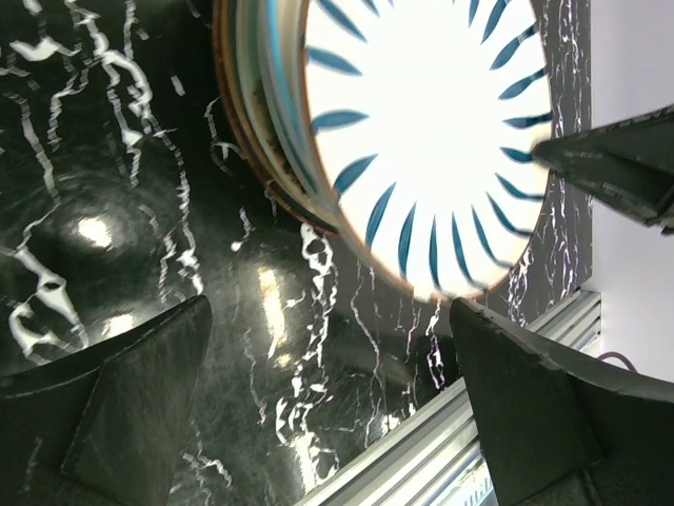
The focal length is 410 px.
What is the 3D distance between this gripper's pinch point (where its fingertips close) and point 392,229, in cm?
6.8

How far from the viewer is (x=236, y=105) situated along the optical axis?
211mm

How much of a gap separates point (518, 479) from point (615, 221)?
28.13 inches

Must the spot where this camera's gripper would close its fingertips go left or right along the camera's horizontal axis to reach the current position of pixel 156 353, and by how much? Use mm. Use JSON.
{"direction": "left", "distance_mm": 44}

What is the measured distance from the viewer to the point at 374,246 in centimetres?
19.0

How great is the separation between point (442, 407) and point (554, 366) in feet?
1.187

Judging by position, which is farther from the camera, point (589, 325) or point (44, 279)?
point (589, 325)

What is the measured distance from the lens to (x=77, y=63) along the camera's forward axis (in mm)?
192

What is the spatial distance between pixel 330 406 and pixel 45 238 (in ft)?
0.721

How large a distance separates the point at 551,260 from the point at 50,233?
578mm

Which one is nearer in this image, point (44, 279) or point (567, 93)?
point (44, 279)

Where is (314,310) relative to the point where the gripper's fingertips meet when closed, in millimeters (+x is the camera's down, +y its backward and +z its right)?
(20, -150, -16)

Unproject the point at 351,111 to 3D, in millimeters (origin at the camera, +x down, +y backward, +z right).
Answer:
(-66, -185, 6)

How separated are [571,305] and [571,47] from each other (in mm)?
387

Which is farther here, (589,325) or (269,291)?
(589,325)

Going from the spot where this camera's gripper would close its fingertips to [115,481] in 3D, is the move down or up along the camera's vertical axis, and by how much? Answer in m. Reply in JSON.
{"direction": "down", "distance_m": 0.027}

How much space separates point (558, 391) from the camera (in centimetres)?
7.9

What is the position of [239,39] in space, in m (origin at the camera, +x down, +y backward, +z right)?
(-0.105, -0.197, -0.048)

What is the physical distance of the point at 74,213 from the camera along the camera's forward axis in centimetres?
19.6

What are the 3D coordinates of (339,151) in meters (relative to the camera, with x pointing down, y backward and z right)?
(-0.046, -0.180, 0.000)

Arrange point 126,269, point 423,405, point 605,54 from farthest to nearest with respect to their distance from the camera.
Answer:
point 605,54, point 423,405, point 126,269

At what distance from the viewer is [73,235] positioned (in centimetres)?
19.7

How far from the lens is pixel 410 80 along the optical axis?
21.1 cm

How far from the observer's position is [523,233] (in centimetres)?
26.0

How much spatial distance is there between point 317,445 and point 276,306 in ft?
0.386

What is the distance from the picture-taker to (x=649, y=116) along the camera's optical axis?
0.234 meters

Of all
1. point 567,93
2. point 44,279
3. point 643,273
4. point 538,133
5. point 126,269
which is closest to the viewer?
point 44,279
